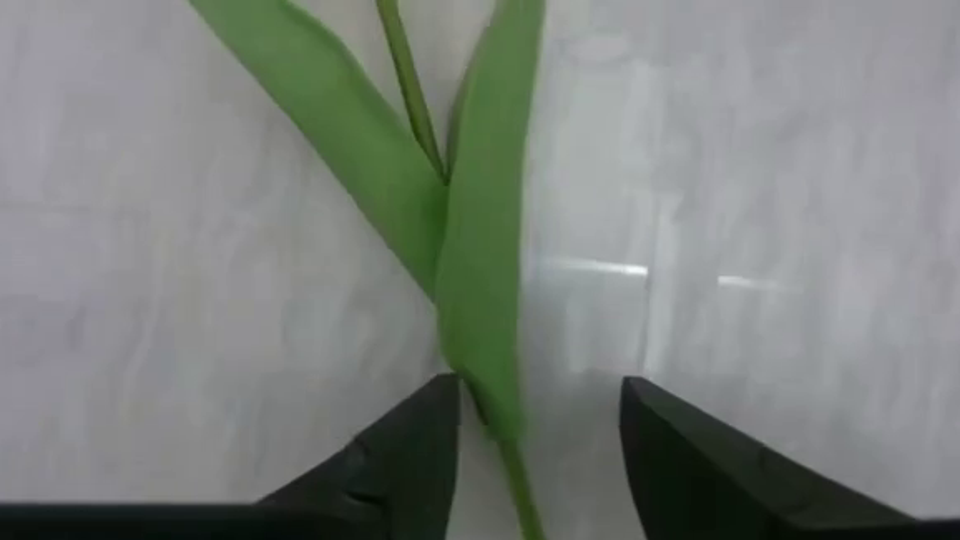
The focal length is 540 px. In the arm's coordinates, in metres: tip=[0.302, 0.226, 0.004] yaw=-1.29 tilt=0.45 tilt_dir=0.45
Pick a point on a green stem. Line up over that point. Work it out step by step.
Green stem: pixel (525, 509)
Going straight down, the gripper lands at: (544, 392)
Gap right in the image ≈ -0.004 m
Gap up in the image ≈ -0.024 m
Image right, in the arm's axes = (cos(yaw), sin(yaw)) = (cos(-1.29), sin(-1.29)) = (0.277, -0.961)
Image up, in the arm's axes = (-sin(yaw), cos(yaw)) = (0.961, 0.277)
Move = gap right × image right + gap up × image up = -0.004 × (0.277, -0.961) + (-0.024) × (0.961, 0.277) = (-0.024, -0.003) m
New position = tip + move = (0.302, 0.226) + (-0.024, -0.003) = (0.278, 0.223) m
Distance to move = √((-0.024)² + (-0.003)²) = 0.024 m
Lined up before the move (within 0.02 m)? 0.024 ≥ 0.02, so no
